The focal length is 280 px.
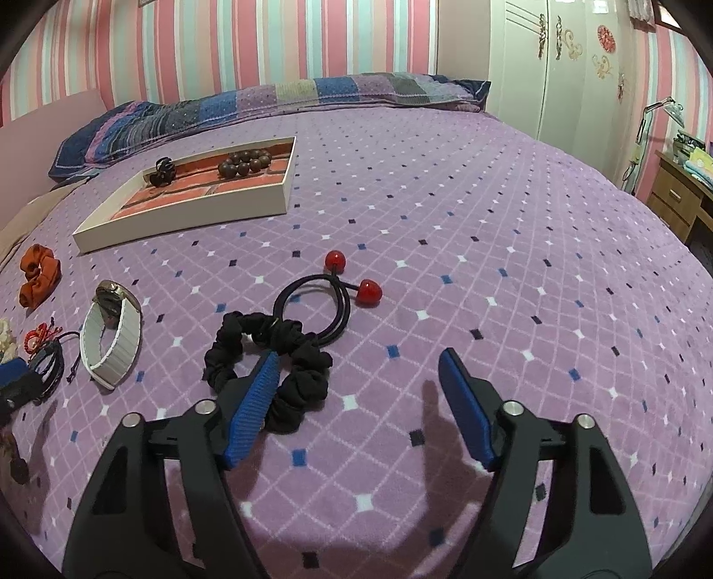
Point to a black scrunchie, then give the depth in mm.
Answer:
(303, 382), 115 mm

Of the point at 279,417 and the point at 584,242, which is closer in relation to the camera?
the point at 279,417

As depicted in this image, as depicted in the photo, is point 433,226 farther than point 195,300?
Yes

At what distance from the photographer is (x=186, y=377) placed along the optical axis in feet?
0.431

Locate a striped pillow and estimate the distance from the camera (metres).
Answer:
[267,103], 0.872 metres

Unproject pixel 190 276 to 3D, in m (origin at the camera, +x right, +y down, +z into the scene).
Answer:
(-0.137, -0.006, 0.199)

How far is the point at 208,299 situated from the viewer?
178 millimetres

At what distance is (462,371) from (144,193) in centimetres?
55.2

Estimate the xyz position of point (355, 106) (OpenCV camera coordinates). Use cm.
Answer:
(-0.2, -71.0, 94.3)

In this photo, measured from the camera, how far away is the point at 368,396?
0.420 feet

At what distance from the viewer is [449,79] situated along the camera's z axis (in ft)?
4.027

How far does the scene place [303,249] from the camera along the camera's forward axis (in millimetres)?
222

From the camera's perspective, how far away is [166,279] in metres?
0.199

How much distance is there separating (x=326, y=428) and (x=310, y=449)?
0.013 meters

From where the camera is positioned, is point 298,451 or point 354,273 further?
point 354,273

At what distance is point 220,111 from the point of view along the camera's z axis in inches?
33.05

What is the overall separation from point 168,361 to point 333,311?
113mm

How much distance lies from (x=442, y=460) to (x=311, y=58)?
1.845m

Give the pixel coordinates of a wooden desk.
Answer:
[682, 196]

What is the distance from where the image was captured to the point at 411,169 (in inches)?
14.87

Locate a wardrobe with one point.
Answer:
[556,67]
